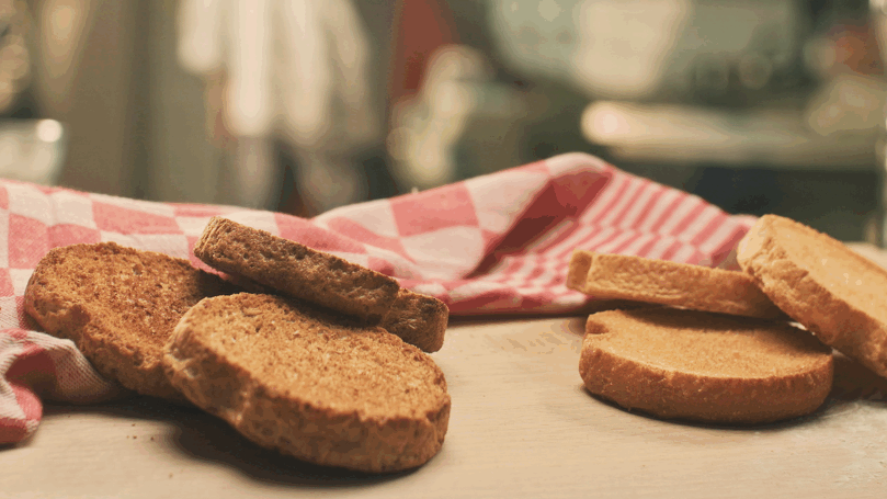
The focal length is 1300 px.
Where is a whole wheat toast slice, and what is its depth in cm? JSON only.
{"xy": [310, 382], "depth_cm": 43.0}
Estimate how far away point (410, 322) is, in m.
0.507
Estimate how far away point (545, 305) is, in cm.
61.2
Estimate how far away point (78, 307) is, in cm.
47.6
